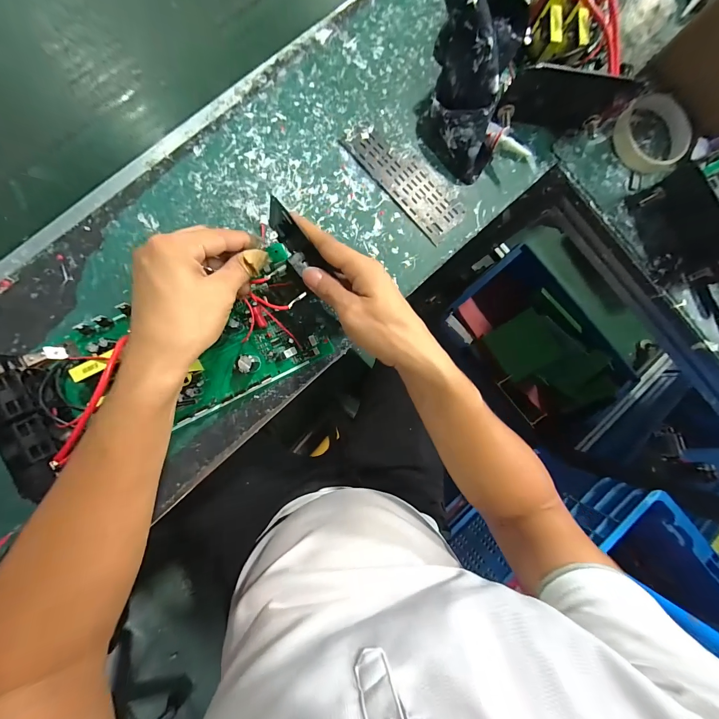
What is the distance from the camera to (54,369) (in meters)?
0.29

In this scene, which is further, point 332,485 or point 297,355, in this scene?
point 332,485

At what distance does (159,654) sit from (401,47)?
1.56 m

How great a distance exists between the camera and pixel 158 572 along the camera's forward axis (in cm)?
97.3

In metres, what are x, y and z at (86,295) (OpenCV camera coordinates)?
(-0.273, -0.064, 0.312)

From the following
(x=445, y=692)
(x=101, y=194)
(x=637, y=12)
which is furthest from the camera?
(x=637, y=12)

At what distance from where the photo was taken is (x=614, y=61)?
1.040 ft

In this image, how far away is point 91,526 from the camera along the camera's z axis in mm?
210

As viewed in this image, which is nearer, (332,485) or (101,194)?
(101,194)

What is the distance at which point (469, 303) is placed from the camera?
0.95 metres

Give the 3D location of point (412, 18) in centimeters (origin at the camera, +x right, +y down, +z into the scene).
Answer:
(6.0, -38.6, 35.3)

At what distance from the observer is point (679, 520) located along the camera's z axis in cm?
52.0

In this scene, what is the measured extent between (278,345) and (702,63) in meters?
0.52

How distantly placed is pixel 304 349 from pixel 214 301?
4.75 inches

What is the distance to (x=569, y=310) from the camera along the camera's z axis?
2.908ft

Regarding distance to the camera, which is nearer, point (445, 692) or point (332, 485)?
point (445, 692)

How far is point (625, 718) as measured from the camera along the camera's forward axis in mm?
165

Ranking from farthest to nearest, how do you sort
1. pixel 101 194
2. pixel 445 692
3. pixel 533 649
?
pixel 101 194, pixel 533 649, pixel 445 692

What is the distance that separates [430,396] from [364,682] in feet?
0.65

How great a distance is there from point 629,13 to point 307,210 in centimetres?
48.0

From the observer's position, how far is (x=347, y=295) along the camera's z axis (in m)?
0.25

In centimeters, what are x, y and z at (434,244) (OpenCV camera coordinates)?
(8.5, -13.1, 35.4)

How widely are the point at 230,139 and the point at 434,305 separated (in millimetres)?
873
